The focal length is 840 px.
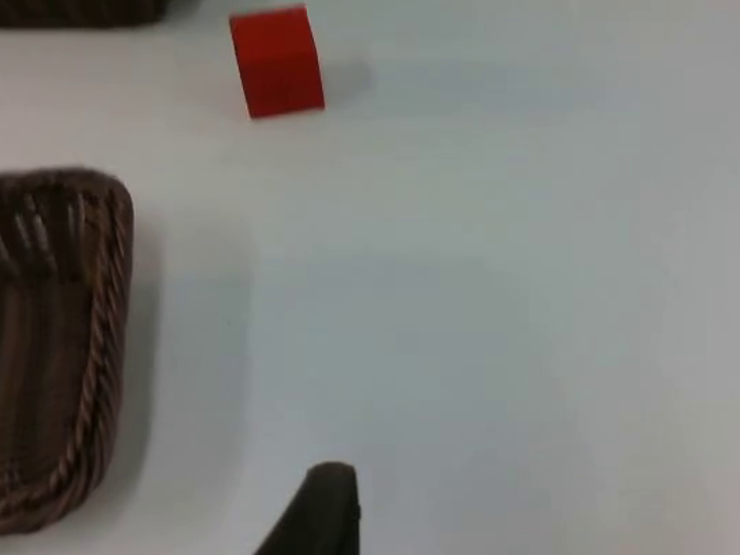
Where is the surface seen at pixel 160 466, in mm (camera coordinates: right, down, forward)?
(-100, 91, 408)

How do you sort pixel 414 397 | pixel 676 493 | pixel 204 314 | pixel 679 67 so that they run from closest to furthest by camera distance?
1. pixel 676 493
2. pixel 414 397
3. pixel 204 314
4. pixel 679 67

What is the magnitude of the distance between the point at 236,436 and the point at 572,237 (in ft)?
0.71

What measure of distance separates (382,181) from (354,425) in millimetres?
166

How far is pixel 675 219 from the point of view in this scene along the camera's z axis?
1.583 ft

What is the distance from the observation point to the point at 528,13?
0.61 metres

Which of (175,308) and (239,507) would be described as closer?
(239,507)

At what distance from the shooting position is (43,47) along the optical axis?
0.61 meters

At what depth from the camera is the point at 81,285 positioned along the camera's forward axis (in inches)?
18.20

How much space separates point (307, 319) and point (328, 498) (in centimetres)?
35.3

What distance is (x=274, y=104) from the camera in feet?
1.79

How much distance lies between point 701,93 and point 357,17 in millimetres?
243

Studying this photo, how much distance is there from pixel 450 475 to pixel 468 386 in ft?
0.16

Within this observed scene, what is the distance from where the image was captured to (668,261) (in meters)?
0.47

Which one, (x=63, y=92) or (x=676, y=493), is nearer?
(x=676, y=493)

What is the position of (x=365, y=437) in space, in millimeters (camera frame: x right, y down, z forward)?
(-2, 78, 410)

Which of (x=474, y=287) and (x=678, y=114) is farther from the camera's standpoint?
(x=678, y=114)

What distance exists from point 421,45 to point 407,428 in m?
0.30

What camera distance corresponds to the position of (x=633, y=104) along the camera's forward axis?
21.36 inches

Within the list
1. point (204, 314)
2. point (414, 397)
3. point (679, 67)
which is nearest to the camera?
point (414, 397)

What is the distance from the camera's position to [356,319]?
17.83 inches

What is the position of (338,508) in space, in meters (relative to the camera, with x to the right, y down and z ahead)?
(-0.004, 0.027, 0.100)

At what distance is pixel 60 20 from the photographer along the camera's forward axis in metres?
0.60
